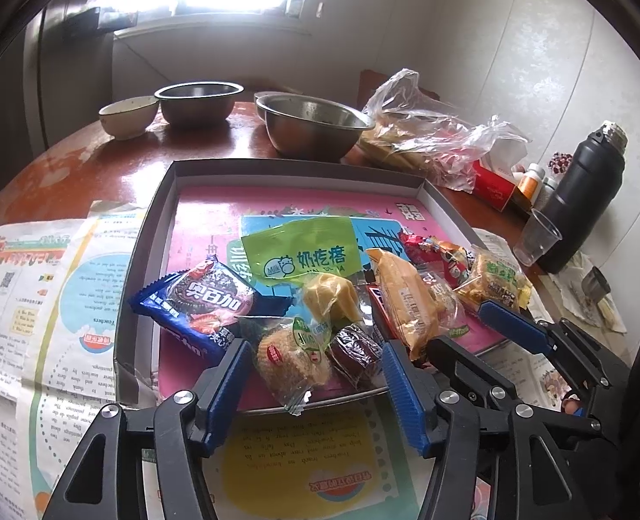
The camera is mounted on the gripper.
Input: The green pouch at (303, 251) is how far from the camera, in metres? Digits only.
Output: 0.17
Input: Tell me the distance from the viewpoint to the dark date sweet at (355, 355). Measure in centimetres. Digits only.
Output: 13
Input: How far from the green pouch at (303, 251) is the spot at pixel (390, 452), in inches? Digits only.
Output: 5
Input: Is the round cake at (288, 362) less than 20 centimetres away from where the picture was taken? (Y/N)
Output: Y
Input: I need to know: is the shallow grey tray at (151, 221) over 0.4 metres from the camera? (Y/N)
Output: N
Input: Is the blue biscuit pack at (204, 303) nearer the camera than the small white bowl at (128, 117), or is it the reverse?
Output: blue biscuit pack
